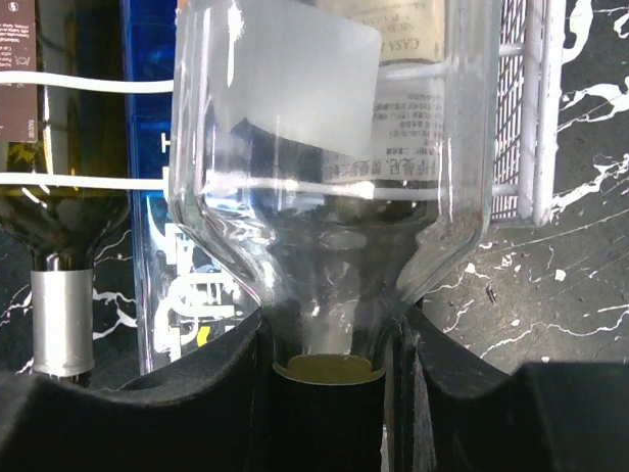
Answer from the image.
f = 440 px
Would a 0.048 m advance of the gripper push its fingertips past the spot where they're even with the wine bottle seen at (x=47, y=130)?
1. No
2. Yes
1
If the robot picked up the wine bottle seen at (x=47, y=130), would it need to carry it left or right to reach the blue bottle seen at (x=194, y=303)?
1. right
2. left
1
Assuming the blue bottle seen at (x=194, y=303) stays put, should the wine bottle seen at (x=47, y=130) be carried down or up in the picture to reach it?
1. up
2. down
2
